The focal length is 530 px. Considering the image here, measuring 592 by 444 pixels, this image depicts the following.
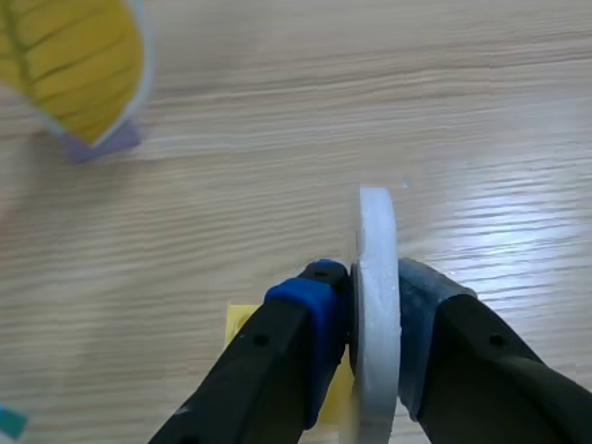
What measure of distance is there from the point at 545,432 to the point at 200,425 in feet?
0.183

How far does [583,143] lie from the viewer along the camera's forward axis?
0.226 meters

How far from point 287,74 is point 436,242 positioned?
0.364 ft

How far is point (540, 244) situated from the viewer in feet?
0.664

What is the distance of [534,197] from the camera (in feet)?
0.701

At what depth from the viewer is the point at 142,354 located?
191mm

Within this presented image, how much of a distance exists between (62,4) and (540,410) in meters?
0.178

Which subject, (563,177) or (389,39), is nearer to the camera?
(563,177)

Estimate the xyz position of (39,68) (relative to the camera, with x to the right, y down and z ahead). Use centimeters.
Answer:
(-8.9, -5.3, 19.2)

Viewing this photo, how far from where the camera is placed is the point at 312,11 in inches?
11.08

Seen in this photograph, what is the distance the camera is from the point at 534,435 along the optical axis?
0.084 metres

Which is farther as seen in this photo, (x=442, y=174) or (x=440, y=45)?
(x=440, y=45)

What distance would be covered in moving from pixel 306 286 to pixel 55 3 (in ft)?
0.405

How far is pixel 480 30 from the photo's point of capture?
266 mm

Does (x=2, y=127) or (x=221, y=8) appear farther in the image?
(x=221, y=8)

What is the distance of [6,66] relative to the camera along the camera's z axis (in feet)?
0.614

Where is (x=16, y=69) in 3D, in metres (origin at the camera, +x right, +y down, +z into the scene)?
(-0.095, -0.052, 0.189)

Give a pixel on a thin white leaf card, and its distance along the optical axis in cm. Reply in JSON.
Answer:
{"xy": [372, 234], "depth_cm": 12.6}
